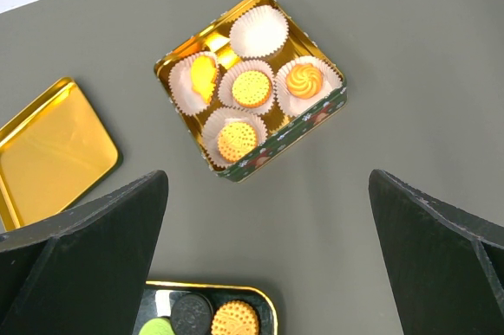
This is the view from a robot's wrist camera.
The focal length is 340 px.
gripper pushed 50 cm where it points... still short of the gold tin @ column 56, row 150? No.
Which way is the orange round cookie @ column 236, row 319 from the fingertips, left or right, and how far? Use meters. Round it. Left: 0.04 m.
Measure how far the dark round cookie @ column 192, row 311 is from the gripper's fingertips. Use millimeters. 268 mm.
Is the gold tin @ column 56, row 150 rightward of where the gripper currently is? No.
